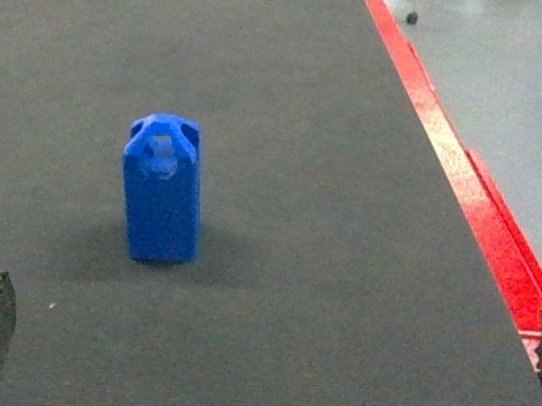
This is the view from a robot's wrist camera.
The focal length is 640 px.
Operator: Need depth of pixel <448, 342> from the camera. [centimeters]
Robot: roughly 39.0 centimeters
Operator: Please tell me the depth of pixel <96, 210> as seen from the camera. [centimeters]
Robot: roughly 46.8 centimeters
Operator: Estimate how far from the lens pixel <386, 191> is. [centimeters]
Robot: roughly 52.2 centimeters
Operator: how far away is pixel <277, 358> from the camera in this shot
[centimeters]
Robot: roughly 36.9 centimeters
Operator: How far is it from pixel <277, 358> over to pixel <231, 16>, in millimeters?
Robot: roughly 606 millimeters
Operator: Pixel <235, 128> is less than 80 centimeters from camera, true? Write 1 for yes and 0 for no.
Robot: 1
